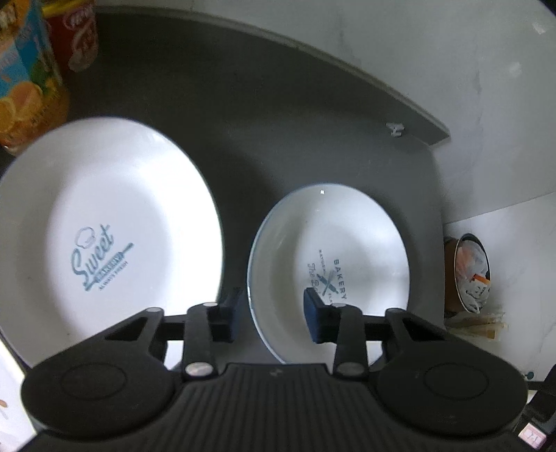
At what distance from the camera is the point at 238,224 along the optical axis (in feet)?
0.719

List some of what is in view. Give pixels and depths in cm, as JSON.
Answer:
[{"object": "dark grey table", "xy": [295, 139], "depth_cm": 26.1}]

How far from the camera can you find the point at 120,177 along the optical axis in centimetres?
17.9

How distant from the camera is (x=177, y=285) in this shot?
0.178m

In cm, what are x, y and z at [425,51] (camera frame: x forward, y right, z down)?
(20.9, 17.8, -21.3)

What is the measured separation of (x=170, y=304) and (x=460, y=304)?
68.6 cm

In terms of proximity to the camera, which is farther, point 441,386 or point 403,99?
point 403,99

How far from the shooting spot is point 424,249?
0.312 meters

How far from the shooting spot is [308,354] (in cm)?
20.2

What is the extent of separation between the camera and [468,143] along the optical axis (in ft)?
1.181

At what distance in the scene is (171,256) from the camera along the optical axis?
18.5 centimetres

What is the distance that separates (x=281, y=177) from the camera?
244mm

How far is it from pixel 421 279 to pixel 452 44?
304mm

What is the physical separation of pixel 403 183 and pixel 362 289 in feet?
0.550

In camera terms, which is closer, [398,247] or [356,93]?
[398,247]

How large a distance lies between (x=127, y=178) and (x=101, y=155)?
31 millimetres

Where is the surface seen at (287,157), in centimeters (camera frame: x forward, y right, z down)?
(25.2, 1.3, -7.5)

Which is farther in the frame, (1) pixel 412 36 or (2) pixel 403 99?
(2) pixel 403 99
